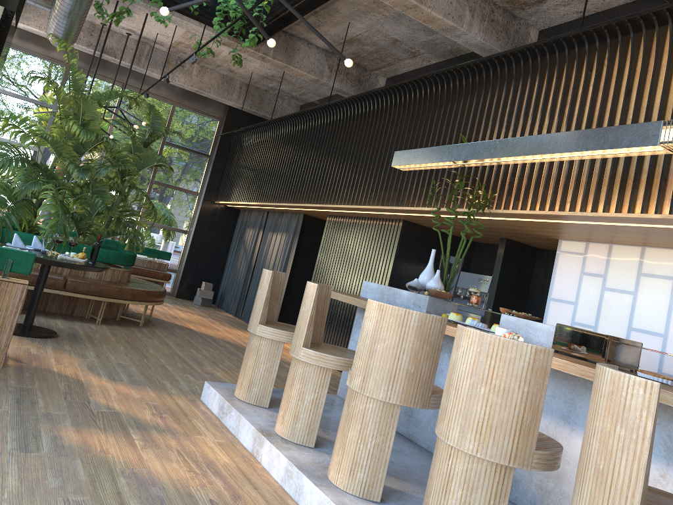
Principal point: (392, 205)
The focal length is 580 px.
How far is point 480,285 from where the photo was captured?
22.2ft

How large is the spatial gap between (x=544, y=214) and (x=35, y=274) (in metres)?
5.41

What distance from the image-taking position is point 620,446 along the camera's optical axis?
70.7 inches

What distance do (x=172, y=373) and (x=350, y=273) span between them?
9.90 ft

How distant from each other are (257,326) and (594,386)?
2901 millimetres

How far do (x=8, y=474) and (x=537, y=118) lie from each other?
433cm

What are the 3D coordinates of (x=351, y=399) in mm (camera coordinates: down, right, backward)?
(1032, -216, -3111)

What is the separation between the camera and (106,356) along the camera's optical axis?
17.5 feet

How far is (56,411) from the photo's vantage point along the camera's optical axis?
11.8 ft

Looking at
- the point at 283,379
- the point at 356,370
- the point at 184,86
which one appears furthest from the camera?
the point at 184,86

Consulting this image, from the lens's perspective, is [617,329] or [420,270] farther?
[420,270]

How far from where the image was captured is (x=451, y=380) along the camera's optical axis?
2.52m

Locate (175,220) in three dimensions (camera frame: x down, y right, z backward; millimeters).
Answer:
(299, -4388, -11801)

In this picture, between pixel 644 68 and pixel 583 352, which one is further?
pixel 644 68

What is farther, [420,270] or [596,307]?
[420,270]

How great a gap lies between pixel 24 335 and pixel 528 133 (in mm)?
4884

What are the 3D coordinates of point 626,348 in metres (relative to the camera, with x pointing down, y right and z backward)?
(0.76, 1.25, -3.10)

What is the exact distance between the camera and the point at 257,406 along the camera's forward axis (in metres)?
4.24

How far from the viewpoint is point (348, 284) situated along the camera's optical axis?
7833 millimetres

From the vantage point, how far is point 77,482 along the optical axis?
8.92 feet

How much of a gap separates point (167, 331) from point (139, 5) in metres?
4.22

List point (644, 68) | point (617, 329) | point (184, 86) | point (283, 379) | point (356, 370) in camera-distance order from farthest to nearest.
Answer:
point (184, 86) > point (283, 379) > point (617, 329) > point (644, 68) > point (356, 370)

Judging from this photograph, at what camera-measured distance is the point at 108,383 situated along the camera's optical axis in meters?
4.48
